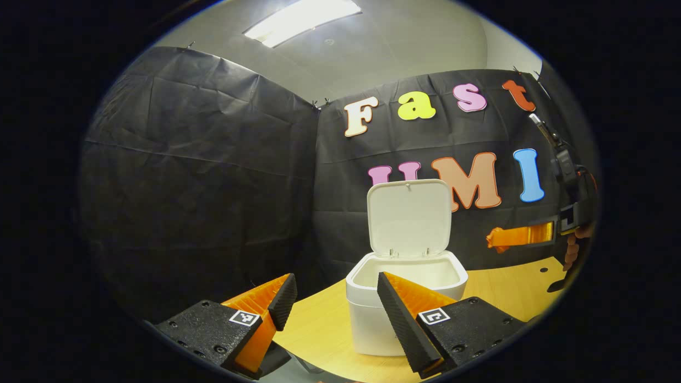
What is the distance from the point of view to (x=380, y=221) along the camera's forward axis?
0.389 metres

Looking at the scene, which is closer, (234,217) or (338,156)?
(234,217)

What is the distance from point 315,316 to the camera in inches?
18.27

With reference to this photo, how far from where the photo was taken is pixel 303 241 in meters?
1.034

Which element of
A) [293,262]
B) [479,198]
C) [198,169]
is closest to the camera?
[198,169]

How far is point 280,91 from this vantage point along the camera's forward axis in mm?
874

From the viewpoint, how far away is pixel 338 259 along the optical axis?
3.549 ft

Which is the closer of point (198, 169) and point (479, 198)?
point (198, 169)

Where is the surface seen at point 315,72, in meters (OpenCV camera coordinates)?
(-0.315, -1.718, 1.723)

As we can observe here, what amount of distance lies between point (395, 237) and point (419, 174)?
22.13 inches

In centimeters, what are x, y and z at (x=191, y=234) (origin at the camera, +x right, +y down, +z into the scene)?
(-54.0, 18.0, 44.5)

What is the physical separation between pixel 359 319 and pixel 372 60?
2.370 metres

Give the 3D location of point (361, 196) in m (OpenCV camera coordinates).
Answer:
(0.123, 0.032, 1.018)

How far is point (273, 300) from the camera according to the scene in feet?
0.287

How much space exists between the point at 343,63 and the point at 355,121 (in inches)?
51.27

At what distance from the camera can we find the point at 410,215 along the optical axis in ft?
1.190

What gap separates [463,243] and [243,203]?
3.403 feet

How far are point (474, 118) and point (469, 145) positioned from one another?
18.1 centimetres

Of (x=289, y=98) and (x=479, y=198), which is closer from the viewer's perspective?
(x=479, y=198)

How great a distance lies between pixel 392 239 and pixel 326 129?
1058 mm

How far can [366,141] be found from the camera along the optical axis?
101.2 cm

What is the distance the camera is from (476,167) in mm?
639

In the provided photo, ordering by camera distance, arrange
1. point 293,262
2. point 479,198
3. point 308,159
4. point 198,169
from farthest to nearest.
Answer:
point 308,159 > point 293,262 > point 479,198 > point 198,169
